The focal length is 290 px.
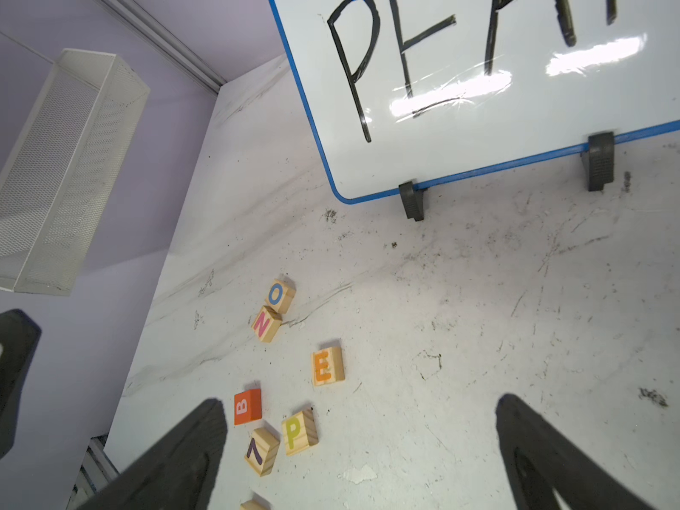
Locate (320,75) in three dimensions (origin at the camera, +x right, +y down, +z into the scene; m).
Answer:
(-0.018, -0.163, 0.276)

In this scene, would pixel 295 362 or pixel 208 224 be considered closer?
pixel 295 362

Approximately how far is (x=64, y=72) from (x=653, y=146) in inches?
29.96

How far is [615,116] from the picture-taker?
0.181m

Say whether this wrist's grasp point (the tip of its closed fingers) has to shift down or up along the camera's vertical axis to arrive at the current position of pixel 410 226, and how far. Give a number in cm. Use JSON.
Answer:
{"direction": "up", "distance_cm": 7.6}

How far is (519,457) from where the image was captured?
8.1 centimetres

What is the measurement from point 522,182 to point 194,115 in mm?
725

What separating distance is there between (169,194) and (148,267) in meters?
0.155

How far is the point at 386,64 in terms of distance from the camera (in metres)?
0.243

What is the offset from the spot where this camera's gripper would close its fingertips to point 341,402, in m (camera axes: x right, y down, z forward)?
(-0.004, 0.083, 0.183)

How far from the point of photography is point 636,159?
0.638 ft

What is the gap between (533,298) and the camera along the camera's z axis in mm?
209

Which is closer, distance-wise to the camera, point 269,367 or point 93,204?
point 269,367

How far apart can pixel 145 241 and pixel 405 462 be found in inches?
24.47

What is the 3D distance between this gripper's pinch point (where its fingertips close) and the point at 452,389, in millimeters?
162

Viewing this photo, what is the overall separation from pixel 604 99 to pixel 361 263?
22.8 centimetres

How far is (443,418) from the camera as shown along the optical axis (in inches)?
8.76

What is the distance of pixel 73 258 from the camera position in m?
0.422

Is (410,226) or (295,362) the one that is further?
(295,362)

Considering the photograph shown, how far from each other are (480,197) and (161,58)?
73.8 centimetres

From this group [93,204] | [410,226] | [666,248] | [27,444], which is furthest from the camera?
[27,444]

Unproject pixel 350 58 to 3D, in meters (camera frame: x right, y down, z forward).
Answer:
(0.010, -0.166, 0.256)

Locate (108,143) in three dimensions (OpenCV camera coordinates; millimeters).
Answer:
(-336, -152, 436)

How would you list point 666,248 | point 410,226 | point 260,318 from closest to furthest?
point 666,248 → point 410,226 → point 260,318

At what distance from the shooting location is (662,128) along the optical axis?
171 millimetres

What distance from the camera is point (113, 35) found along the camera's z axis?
58.1 centimetres

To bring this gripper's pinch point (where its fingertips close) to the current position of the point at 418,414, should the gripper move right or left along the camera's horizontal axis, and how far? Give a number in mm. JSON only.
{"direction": "right", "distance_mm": 59}
